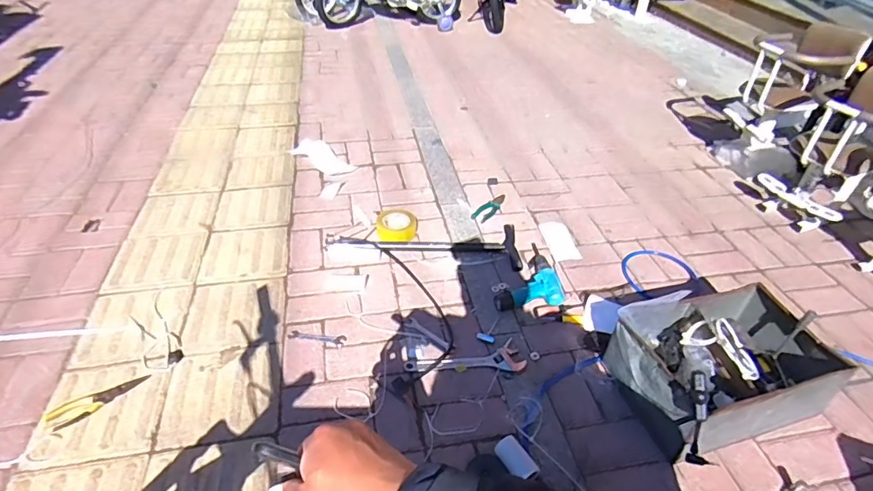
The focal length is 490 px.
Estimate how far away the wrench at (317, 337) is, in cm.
125.6
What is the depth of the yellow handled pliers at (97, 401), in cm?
107.3
